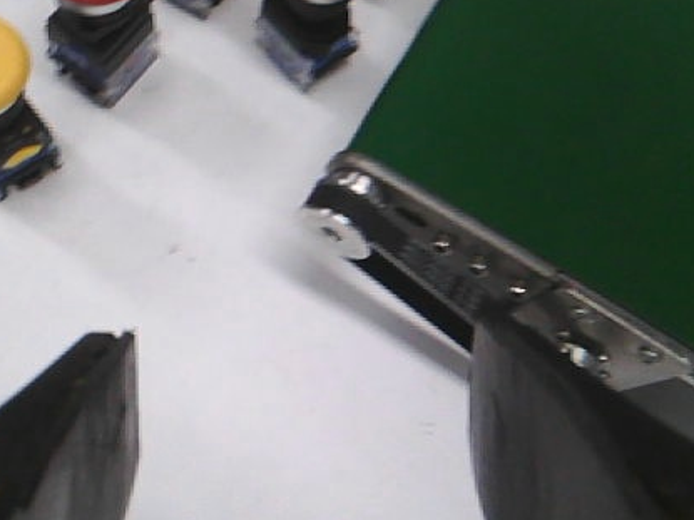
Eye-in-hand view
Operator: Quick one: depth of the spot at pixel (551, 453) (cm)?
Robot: 9.8 cm.
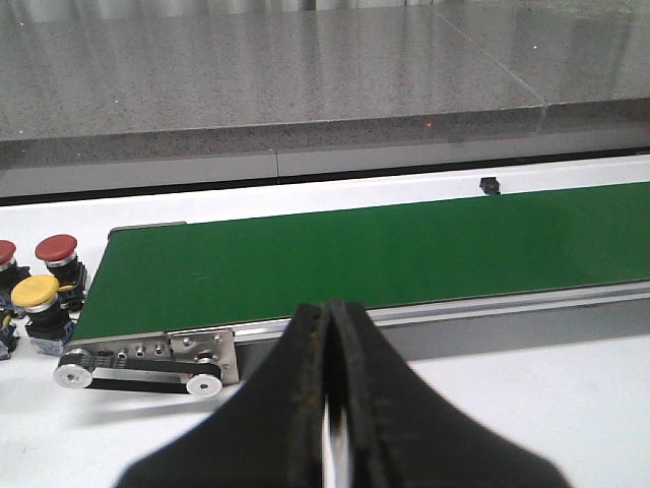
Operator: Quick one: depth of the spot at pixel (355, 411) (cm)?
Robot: 7.4 cm.
